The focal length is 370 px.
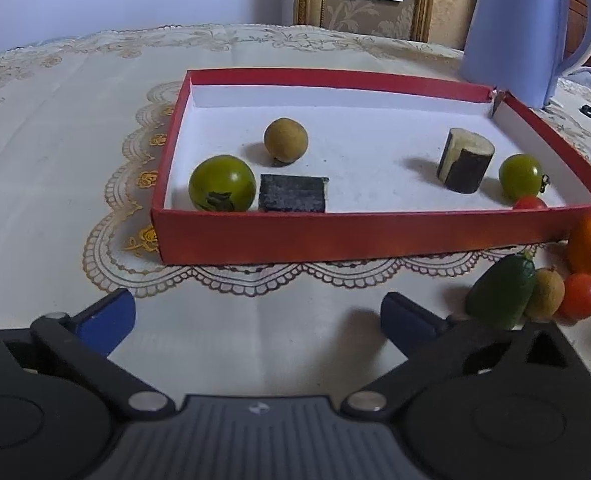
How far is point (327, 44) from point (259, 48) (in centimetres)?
11.8

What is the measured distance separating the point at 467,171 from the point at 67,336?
0.23 metres

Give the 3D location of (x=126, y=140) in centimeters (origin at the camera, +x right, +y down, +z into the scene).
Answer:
(-12.5, -7.3, 25.0)

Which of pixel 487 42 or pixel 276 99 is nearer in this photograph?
pixel 276 99

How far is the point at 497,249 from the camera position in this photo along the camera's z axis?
197mm

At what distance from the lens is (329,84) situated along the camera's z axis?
0.978ft

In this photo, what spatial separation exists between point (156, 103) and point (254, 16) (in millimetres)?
675

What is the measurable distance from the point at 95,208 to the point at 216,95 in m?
0.15

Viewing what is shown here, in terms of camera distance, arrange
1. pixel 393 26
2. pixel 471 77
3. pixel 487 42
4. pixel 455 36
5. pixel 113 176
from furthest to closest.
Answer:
pixel 455 36, pixel 393 26, pixel 471 77, pixel 487 42, pixel 113 176

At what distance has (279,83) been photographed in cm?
29.0

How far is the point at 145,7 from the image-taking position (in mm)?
707

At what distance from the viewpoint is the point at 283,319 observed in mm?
154

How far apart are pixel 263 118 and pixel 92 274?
0.598ft

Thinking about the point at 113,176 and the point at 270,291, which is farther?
the point at 113,176

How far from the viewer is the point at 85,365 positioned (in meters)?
0.07

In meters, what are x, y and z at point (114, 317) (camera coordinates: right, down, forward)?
(-0.062, 0.028, 0.117)

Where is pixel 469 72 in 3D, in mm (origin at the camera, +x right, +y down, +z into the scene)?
(254, -229, 451)

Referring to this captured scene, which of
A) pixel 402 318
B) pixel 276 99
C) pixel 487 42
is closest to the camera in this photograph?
pixel 402 318

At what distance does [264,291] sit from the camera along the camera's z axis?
0.16 meters

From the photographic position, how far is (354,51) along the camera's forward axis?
48.1 centimetres

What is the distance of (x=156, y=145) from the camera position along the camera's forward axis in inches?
9.66

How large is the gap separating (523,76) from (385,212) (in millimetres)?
409

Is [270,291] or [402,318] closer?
[402,318]
